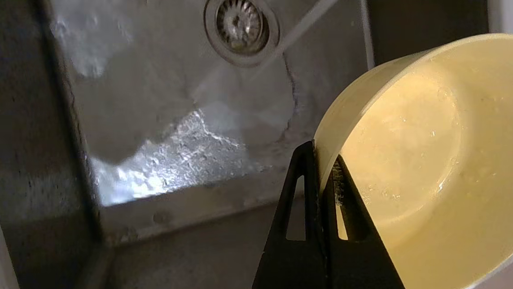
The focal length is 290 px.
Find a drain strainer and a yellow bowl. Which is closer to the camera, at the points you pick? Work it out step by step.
Drain strainer: at (242, 27), depth ≈ 42.9 cm
Yellow bowl: at (447, 126), depth ≈ 17.2 cm
Compare the depths: 17.2 < 42.9
Answer: yellow bowl
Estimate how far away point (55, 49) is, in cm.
33.0
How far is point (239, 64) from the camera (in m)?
0.430
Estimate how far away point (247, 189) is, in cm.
44.3
